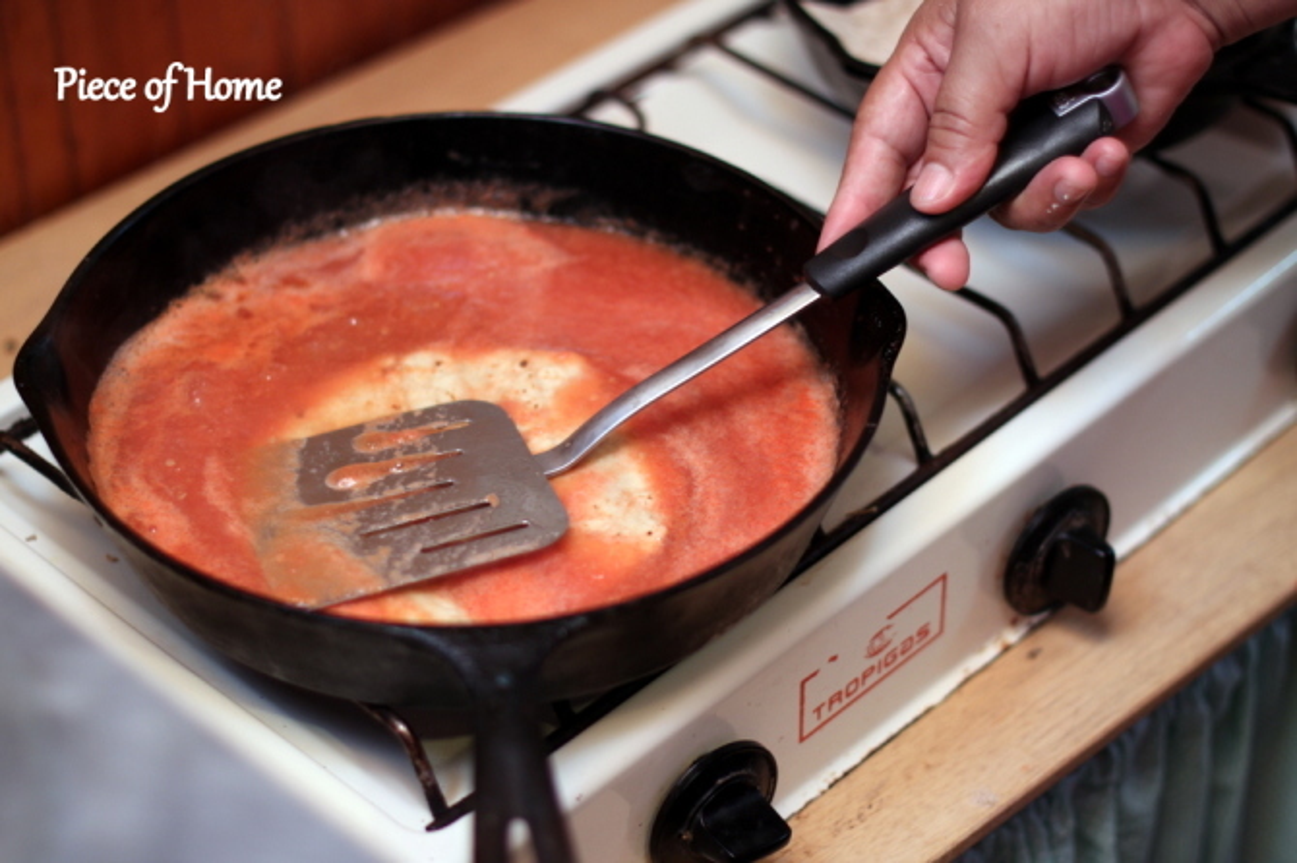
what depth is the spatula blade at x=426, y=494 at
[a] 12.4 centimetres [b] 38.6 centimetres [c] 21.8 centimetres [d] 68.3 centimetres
d

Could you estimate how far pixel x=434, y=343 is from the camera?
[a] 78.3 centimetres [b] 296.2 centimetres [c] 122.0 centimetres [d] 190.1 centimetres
a

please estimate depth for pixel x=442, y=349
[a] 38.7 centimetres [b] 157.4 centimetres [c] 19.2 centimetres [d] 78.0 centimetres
d

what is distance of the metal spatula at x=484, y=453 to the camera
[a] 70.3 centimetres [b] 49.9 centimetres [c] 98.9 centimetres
a

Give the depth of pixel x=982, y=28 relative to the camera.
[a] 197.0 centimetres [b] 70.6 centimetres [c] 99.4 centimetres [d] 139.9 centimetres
b

